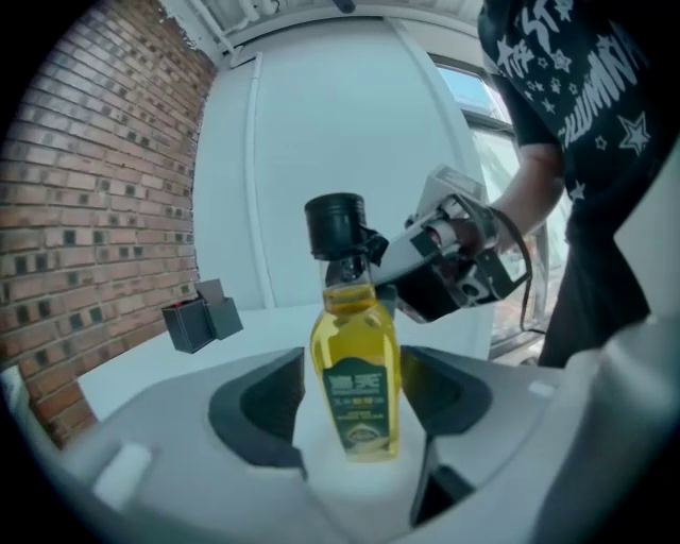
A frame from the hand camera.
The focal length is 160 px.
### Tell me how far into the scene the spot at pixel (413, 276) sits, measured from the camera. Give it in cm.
Depth: 15.1 cm.

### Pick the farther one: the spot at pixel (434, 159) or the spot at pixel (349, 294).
Looks like the spot at pixel (434, 159).

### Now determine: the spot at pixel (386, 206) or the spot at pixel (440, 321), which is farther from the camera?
I think the spot at pixel (386, 206).

